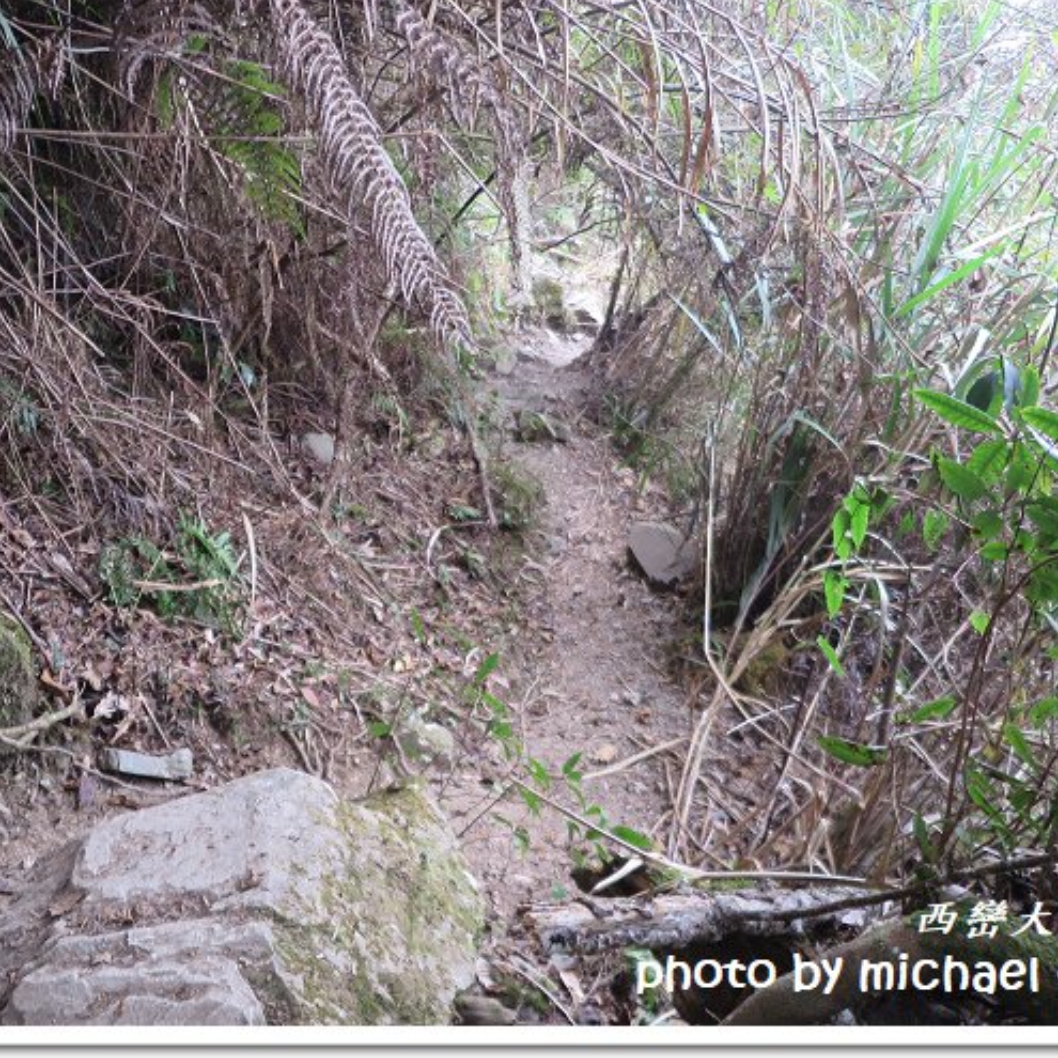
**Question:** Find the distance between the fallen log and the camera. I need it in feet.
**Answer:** 4ft

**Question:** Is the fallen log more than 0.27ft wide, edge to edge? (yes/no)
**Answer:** no

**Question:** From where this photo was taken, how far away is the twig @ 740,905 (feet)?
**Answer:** 4ft

